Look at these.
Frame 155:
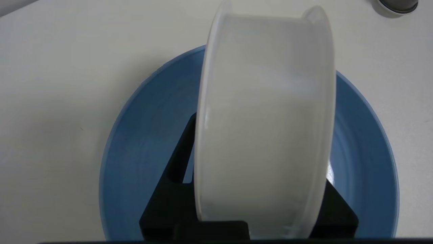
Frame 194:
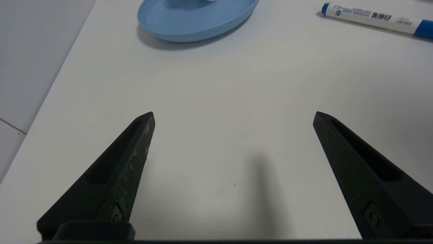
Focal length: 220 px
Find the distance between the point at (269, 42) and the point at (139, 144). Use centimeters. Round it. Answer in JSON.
{"result_cm": 24}
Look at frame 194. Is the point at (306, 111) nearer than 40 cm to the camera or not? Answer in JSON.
{"result": true}
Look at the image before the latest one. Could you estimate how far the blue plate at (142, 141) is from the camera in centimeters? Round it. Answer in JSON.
{"result_cm": 16}
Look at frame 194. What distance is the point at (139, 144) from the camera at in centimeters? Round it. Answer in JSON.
{"result_cm": 10}
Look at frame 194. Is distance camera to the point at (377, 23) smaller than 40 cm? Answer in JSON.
{"result": true}
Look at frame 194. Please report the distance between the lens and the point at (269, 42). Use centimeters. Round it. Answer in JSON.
{"result_cm": 28}
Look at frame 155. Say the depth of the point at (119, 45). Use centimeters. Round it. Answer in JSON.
{"result_cm": 19}
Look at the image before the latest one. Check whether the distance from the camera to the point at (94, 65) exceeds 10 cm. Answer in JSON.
{"result": true}
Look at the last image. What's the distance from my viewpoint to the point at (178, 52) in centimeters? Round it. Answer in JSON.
{"result_cm": 31}
